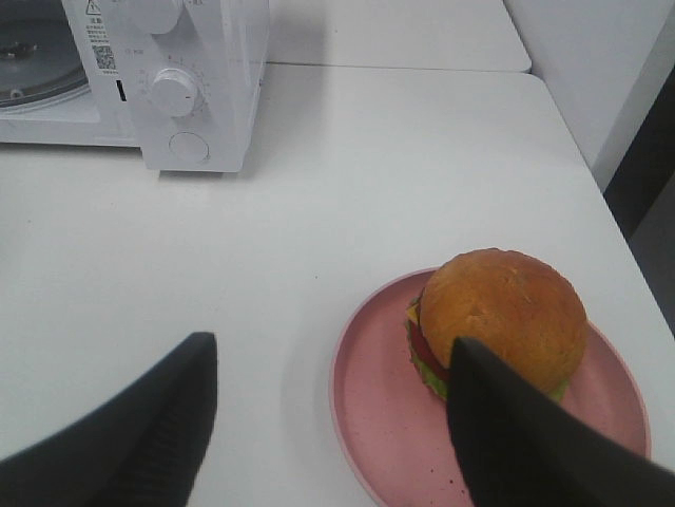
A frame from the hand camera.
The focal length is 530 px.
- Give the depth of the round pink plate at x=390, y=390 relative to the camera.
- 35.3 centimetres
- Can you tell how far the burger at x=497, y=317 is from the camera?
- 29.1 centimetres
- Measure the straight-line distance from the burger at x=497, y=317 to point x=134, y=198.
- 35.5 centimetres
